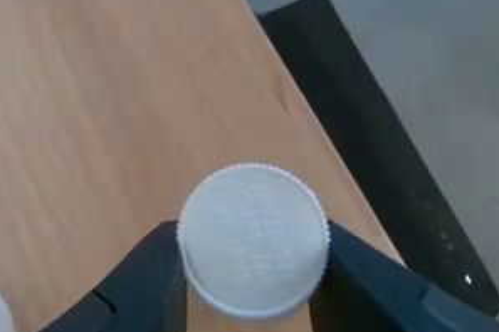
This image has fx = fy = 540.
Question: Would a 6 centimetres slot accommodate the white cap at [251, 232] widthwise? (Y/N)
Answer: Y.

